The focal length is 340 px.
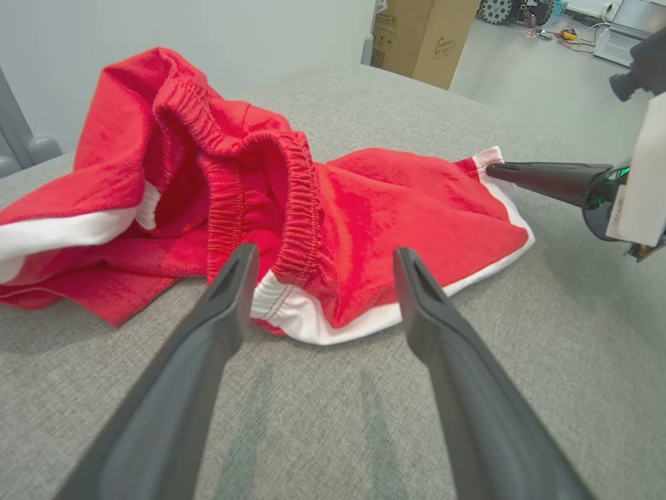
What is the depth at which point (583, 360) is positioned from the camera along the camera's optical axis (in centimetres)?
17.9

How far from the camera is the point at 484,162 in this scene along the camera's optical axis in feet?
0.873

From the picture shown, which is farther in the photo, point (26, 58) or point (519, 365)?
point (26, 58)

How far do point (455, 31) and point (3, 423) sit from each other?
132.2 cm

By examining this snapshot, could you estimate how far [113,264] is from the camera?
168 mm

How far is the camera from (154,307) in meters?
0.179

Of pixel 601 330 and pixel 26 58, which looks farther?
pixel 26 58

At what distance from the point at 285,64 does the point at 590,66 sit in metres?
1.920

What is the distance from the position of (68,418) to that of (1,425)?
2.7cm

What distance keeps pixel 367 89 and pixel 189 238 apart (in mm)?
269

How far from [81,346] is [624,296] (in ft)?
1.061

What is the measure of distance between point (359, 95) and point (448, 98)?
0.348 ft

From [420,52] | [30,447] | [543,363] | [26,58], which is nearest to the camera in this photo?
[30,447]

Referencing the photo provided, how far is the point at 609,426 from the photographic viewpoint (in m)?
0.158

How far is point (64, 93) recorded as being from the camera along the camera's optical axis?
0.453 meters

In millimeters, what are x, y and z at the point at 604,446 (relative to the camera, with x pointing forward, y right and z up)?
(150, 120, -87)

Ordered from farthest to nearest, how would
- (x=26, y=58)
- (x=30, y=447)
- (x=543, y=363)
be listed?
(x=26, y=58) → (x=543, y=363) → (x=30, y=447)

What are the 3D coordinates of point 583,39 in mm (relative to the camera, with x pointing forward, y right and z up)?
(2060, 1571, 1317)

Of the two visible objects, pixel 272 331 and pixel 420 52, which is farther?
pixel 420 52

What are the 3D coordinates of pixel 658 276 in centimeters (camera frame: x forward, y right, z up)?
(24.7, 23.7, -1.9)

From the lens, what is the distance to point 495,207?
9.56 inches

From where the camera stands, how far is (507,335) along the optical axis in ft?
0.598

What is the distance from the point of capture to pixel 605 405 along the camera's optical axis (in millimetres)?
164
